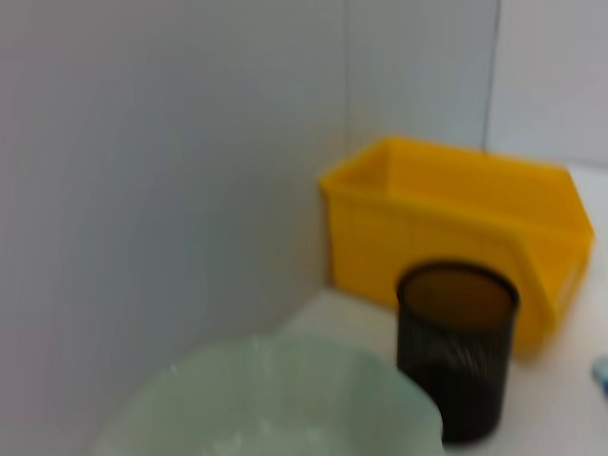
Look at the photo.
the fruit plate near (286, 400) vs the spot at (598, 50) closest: the fruit plate near (286, 400)
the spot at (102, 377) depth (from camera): 37.7 centimeters
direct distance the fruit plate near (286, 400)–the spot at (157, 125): 21.8 centimeters
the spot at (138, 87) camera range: 34.3 centimeters
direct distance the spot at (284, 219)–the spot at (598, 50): 53.8 centimeters
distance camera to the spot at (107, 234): 35.1 centimeters
